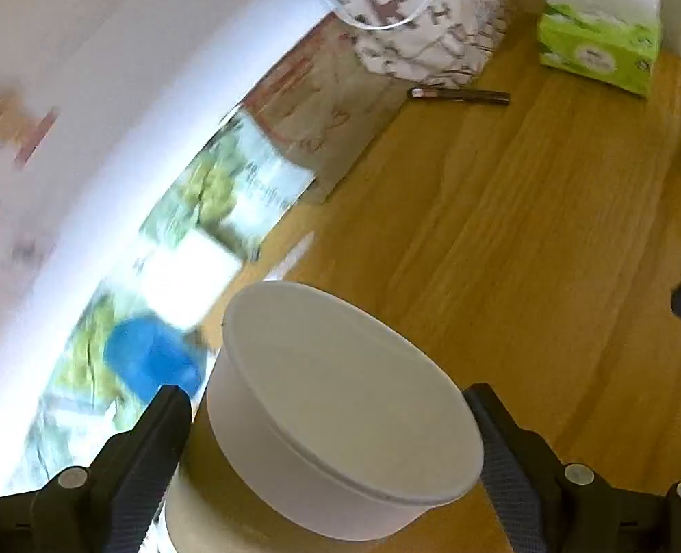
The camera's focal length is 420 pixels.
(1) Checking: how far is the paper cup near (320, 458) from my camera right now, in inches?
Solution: 2.7 in or so.
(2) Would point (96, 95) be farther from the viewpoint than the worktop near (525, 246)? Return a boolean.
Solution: False
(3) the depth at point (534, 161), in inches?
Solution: Around 14.4 in.
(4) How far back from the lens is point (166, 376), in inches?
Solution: Close to 14.8 in.
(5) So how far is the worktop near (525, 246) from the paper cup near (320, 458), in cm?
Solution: 32.1 cm
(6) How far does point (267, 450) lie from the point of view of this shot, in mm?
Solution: Depth: 74 mm.
